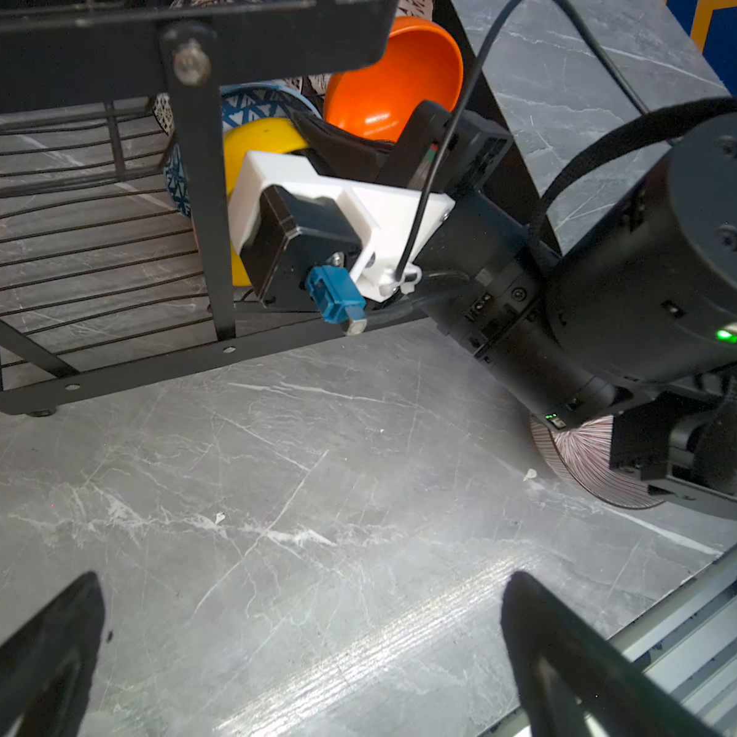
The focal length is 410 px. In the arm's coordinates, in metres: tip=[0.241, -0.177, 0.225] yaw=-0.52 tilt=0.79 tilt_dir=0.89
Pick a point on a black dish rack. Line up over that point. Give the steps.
Black dish rack: pixel (81, 293)
Where the gripper would land: (263, 531)
Offset right in the picture ≈ -0.143 m
Offset up in the picture ≈ 0.163 m
Picture right, in the arm's axes = (cos(yaw), sin(yaw)) = (cos(-0.52), sin(-0.52)) = (0.868, -0.497)
Picture up, in the arm's axes = (-sin(yaw), cos(yaw)) = (0.497, 0.868)
Move = offset right · picture right + offset up · picture up = -0.143 · (0.868, -0.497) + 0.163 · (0.497, 0.868) = (-0.043, 0.213) m
New position = tip + move = (0.241, -0.177) + (-0.043, 0.213) = (0.198, 0.036) m
Distance to move = √((-0.043)² + 0.213²) = 0.217 m
Lined up before moving (within 0.02 m)? 0.217 ≥ 0.02, so no
